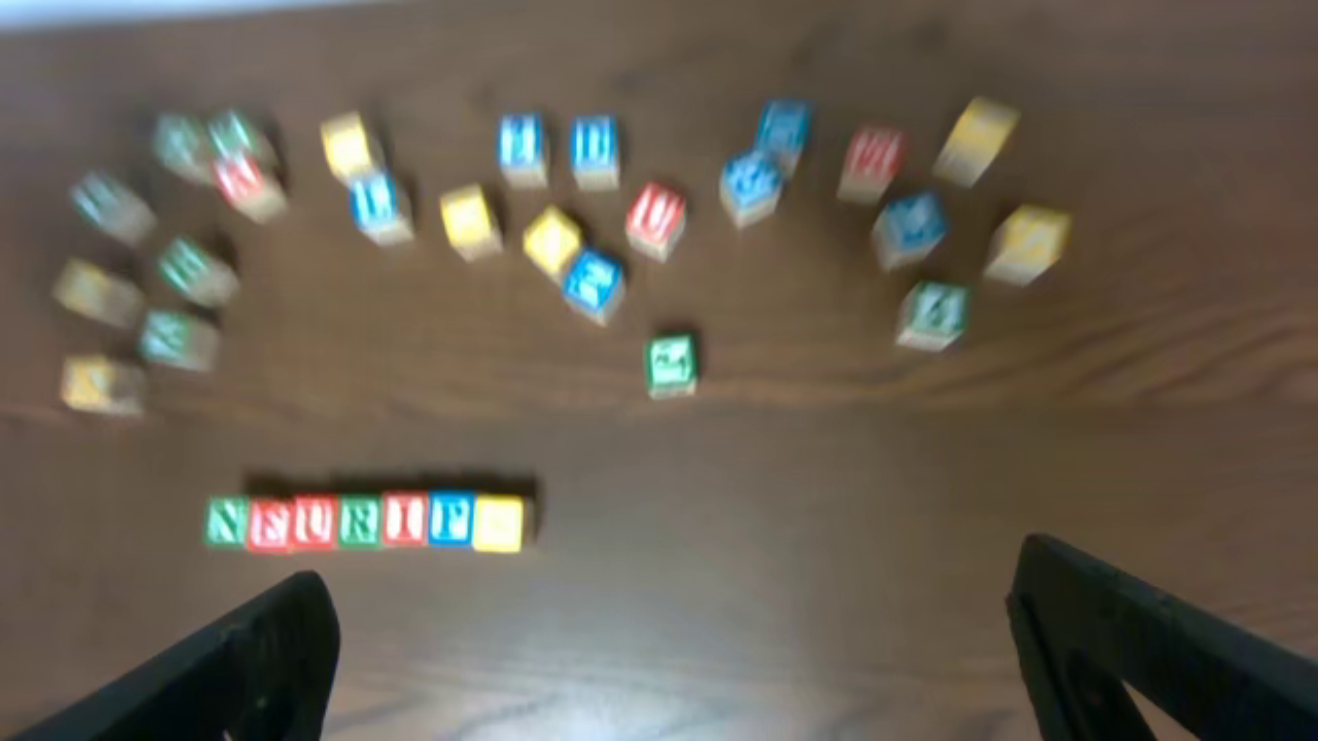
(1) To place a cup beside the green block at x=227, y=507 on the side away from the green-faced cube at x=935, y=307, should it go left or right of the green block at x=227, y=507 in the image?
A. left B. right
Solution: A
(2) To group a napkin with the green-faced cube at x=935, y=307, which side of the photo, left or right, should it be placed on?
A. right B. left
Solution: A
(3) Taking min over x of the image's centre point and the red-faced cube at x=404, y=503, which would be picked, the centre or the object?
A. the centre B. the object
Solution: B
